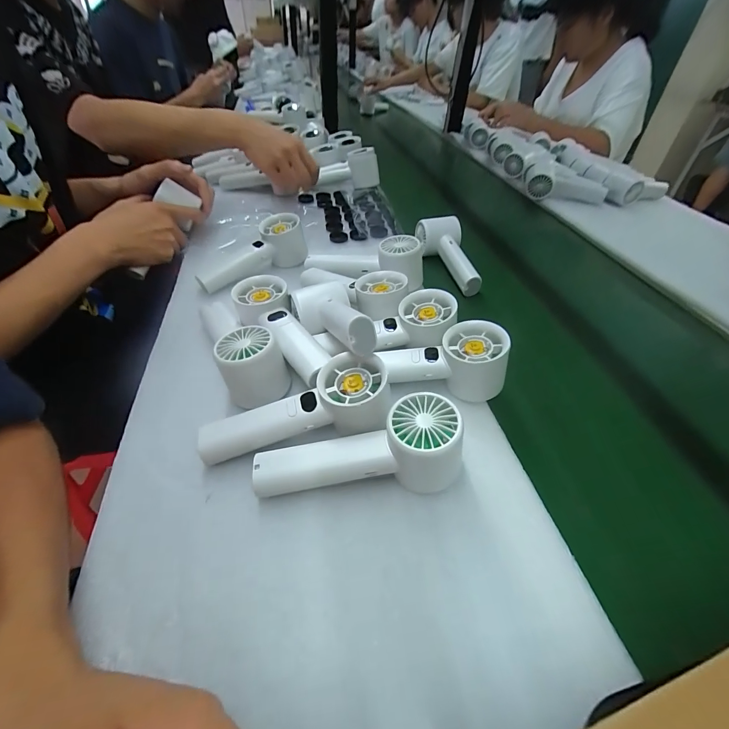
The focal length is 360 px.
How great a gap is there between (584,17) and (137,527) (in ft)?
4.393

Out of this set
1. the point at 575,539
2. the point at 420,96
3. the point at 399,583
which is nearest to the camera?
the point at 399,583

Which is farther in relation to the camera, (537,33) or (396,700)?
(537,33)

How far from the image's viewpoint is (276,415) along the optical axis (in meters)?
0.294

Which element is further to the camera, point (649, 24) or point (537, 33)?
point (537, 33)

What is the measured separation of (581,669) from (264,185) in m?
0.810

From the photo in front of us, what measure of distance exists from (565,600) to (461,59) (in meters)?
1.233

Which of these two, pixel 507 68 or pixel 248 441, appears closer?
pixel 248 441

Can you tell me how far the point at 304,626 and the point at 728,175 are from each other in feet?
8.897

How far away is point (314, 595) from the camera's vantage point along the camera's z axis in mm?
238

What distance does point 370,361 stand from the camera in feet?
0.995

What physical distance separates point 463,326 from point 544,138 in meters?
0.884

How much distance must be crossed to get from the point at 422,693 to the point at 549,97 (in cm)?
152.9

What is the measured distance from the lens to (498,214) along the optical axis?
822 mm

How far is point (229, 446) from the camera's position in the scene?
0.959 ft

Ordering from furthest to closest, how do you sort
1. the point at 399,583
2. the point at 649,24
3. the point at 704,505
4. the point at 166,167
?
1. the point at 649,24
2. the point at 166,167
3. the point at 704,505
4. the point at 399,583

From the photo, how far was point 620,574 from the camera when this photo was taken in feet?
0.863

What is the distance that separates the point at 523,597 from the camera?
0.231 meters

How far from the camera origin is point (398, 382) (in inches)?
13.54

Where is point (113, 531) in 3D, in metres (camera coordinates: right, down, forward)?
(-0.179, 0.119, 0.266)

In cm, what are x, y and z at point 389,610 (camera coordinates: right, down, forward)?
(1.6, 15.2, 23.0)

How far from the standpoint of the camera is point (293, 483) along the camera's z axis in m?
0.272

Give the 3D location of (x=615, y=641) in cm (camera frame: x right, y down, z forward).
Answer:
(14.8, 16.2, 21.7)
